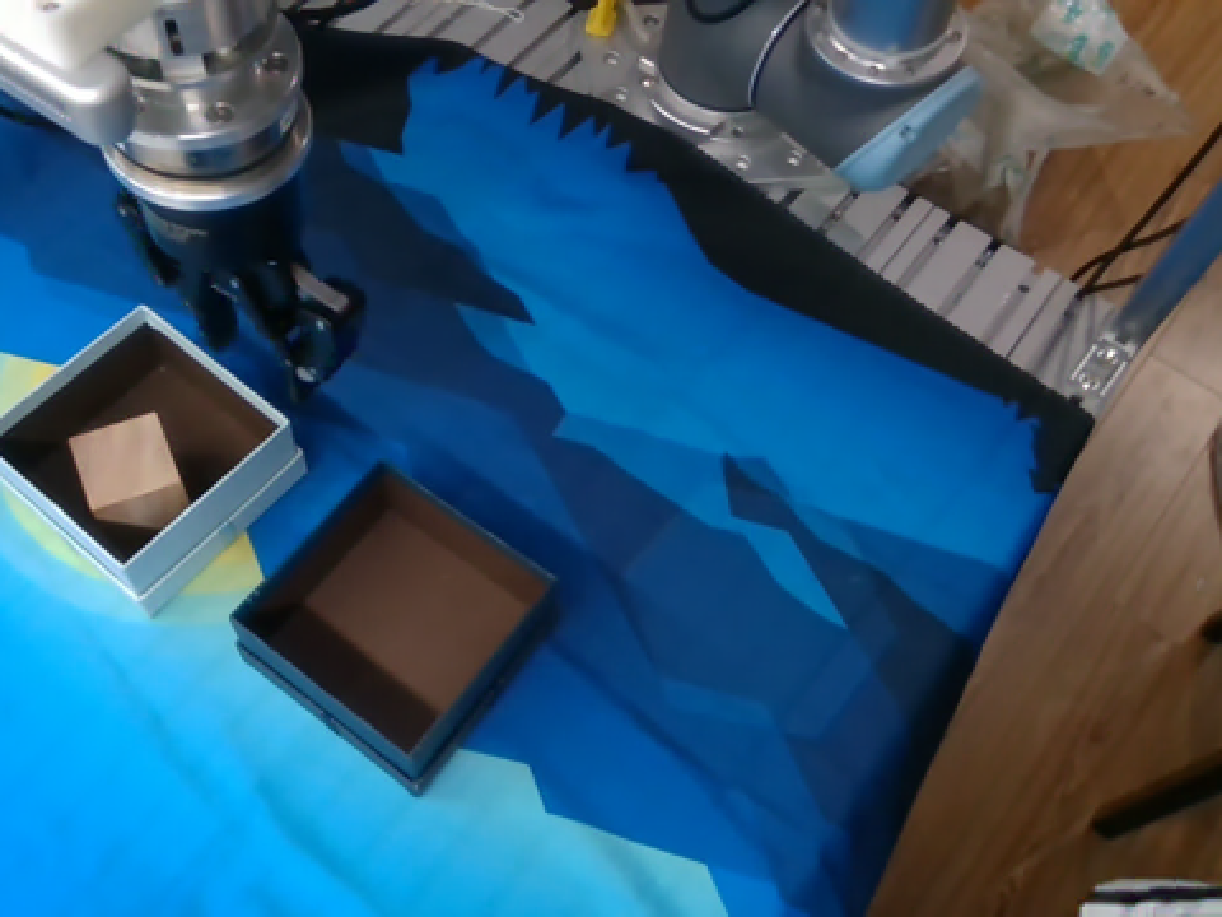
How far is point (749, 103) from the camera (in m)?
0.941
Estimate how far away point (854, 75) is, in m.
0.828
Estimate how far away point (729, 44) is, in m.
0.918
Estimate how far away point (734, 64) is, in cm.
92.3
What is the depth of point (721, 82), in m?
0.954
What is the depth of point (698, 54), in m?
0.949
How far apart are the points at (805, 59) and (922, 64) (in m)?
0.087
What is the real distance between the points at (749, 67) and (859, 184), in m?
0.125
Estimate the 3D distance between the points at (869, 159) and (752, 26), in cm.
13.9
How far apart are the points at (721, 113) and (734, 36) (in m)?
0.084
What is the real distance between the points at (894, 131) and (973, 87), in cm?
6.7
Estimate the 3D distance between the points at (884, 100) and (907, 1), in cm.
8.2
